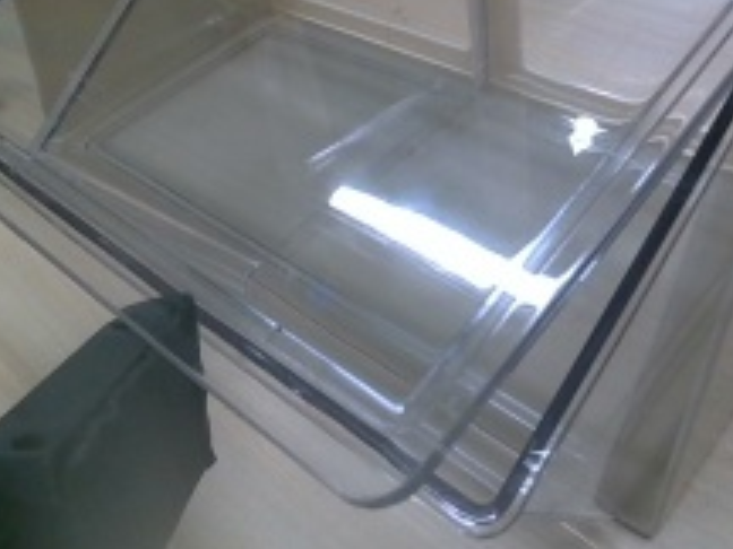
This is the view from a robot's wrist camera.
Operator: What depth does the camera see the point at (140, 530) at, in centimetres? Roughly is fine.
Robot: ~8 centimetres.
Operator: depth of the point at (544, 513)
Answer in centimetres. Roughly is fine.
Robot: ~16 centimetres.
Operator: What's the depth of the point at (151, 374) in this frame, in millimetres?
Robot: ~80 millimetres.
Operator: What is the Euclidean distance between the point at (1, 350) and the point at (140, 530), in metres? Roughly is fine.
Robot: ~0.19 metres.
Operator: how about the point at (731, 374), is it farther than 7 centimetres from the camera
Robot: Yes.
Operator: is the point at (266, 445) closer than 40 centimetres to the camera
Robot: Yes.
